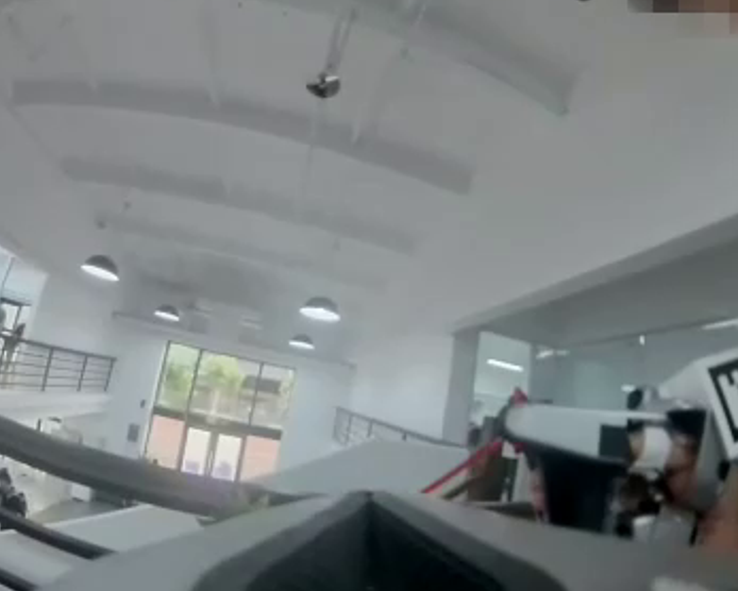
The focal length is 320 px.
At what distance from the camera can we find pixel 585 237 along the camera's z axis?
190.5cm

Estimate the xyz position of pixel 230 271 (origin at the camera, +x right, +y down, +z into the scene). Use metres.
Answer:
(-3.006, -0.579, 6.683)

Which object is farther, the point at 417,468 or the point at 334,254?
the point at 334,254

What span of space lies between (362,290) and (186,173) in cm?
375.8

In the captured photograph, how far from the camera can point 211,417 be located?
6.540 metres

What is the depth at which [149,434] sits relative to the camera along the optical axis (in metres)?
6.106

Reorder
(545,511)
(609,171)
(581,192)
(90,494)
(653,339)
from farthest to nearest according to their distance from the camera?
(90,494) → (653,339) → (581,192) → (609,171) → (545,511)

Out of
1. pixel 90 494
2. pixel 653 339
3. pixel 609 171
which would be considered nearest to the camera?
pixel 609 171

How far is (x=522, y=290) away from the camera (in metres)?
2.445

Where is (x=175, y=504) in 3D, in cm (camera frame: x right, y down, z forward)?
(-41.1, 43.7, 52.6)

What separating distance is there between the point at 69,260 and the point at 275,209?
151.37 inches

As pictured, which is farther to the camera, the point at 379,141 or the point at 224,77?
the point at 379,141

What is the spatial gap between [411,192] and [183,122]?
287.8 centimetres

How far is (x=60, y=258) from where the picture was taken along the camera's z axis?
4.135 metres

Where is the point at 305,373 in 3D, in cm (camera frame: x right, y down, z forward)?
(-142.1, 172.3, 690.2)

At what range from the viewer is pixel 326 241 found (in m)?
5.281

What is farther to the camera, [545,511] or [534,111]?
[534,111]

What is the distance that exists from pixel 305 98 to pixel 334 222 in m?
2.017

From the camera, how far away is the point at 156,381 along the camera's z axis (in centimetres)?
638.1

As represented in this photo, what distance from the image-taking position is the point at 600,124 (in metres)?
1.891

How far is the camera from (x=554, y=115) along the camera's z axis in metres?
2.410

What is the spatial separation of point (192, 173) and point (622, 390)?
20.747 ft

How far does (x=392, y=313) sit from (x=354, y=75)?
3.738m
